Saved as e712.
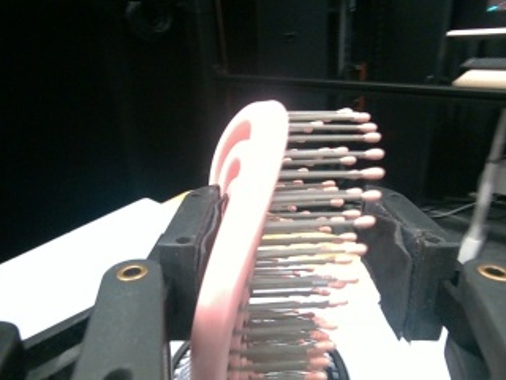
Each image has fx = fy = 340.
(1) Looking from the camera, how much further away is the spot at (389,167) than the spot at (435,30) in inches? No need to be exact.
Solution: ~20 inches
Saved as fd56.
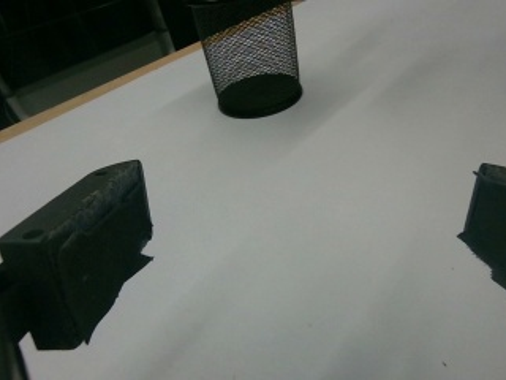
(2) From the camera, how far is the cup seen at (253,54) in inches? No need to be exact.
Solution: ~11 inches
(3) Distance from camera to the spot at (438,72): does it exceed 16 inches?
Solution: nope
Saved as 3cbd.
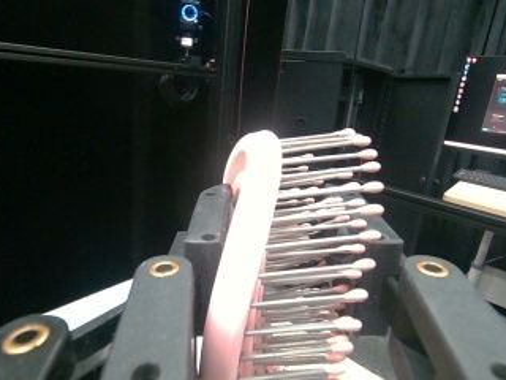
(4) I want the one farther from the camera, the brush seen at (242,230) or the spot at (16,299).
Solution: the spot at (16,299)
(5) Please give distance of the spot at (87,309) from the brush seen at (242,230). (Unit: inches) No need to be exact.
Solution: ~21 inches
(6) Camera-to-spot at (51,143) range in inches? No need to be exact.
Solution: ~42 inches
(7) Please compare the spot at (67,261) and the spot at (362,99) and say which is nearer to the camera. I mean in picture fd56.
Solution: the spot at (67,261)
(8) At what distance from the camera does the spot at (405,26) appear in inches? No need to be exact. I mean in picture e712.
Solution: ~56 inches
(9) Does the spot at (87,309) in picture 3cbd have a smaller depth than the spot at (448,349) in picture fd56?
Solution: nope
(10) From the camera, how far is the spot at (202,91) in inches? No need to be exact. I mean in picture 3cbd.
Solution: ~55 inches
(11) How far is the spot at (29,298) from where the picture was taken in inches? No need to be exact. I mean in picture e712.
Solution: ~14 inches
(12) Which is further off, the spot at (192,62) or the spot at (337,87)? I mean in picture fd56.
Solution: the spot at (192,62)
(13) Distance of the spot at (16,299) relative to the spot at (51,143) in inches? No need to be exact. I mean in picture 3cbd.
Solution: ~21 inches
